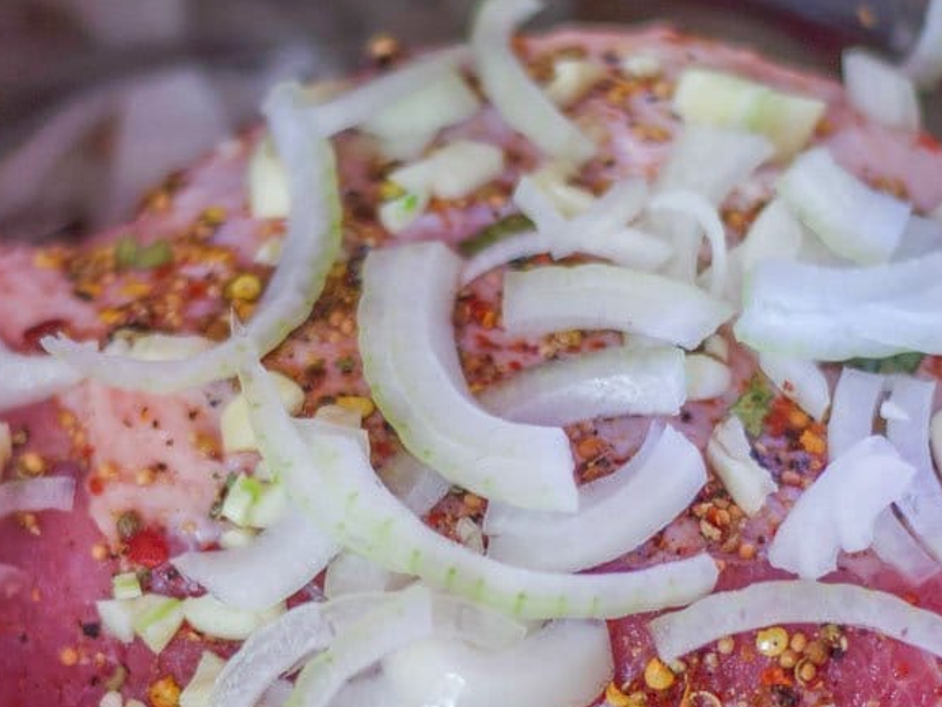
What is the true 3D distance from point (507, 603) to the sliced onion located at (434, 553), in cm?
Straight line: 1.1 cm.
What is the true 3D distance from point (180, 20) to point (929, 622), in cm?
Straight line: 16.7 cm.
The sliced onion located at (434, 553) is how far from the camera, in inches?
Roughly 10.1 in.
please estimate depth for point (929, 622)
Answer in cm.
It's about 25.9 cm away.
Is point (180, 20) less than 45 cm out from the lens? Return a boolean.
true
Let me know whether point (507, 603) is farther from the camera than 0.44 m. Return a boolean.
false
